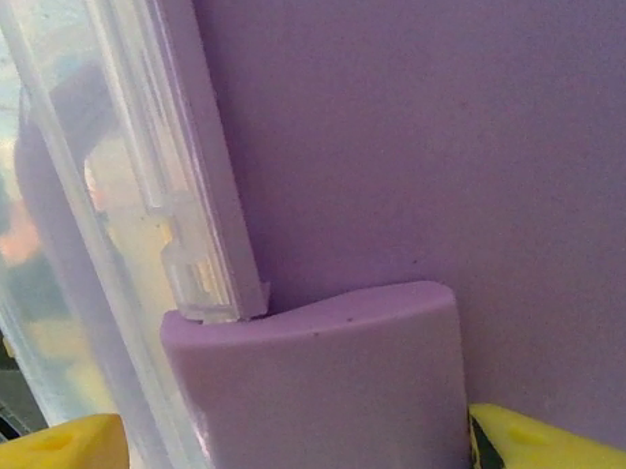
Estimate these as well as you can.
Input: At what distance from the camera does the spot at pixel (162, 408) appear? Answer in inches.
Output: 4.2 in.
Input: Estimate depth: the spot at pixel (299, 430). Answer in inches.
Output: The camera is 3.3 in from the spot at pixel (299, 430).
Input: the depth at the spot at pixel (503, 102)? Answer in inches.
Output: Close to 2.9 in.
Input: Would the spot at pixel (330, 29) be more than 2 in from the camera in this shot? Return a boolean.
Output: True
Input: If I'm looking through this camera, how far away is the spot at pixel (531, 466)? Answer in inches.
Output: 2.8 in or so.
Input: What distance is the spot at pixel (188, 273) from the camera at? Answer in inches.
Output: Looks like 3.4 in.
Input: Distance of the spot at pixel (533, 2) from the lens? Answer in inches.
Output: Roughly 2.8 in from the viewpoint.
